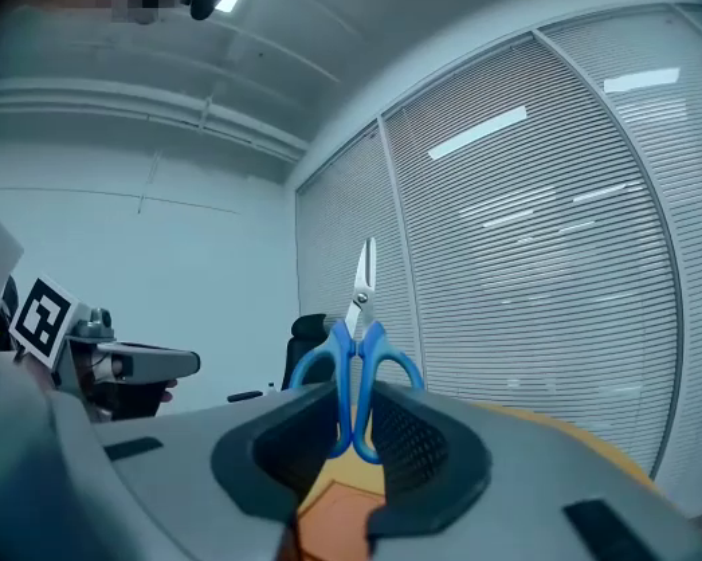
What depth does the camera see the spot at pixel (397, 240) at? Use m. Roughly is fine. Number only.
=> 1.0
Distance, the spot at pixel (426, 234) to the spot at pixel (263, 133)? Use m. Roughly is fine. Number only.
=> 1.7
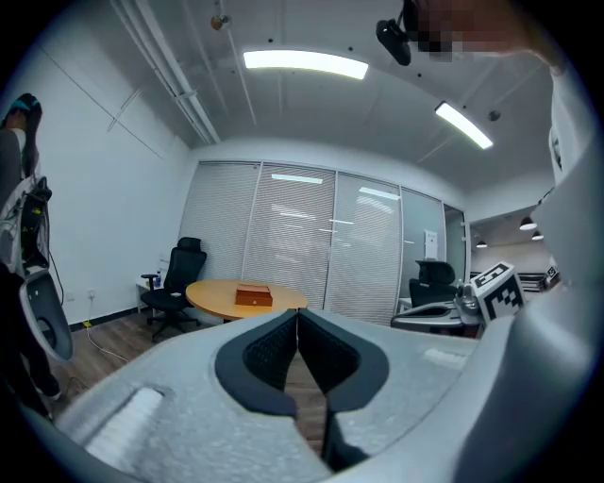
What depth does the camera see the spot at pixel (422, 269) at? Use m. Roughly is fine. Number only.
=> 0.9
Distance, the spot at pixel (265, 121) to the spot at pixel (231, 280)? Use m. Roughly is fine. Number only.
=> 2.5
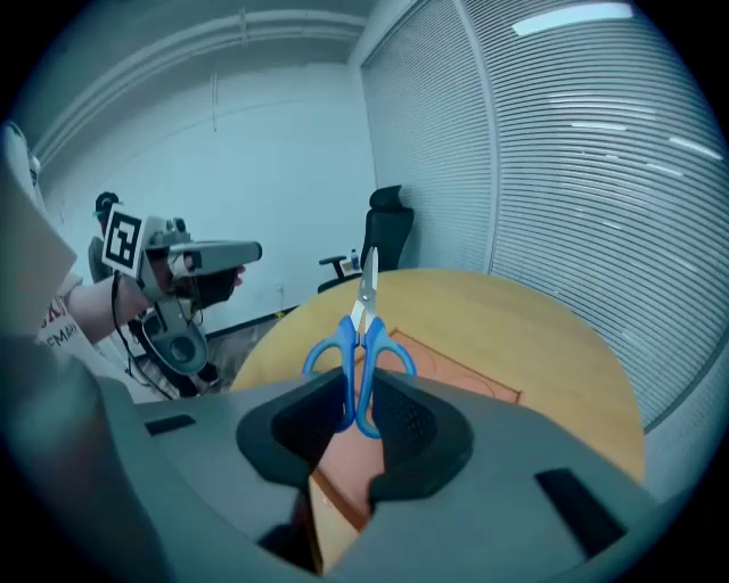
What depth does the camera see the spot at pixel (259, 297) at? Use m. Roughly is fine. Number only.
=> 1.7
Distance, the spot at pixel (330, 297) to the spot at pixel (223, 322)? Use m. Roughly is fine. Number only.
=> 1.9
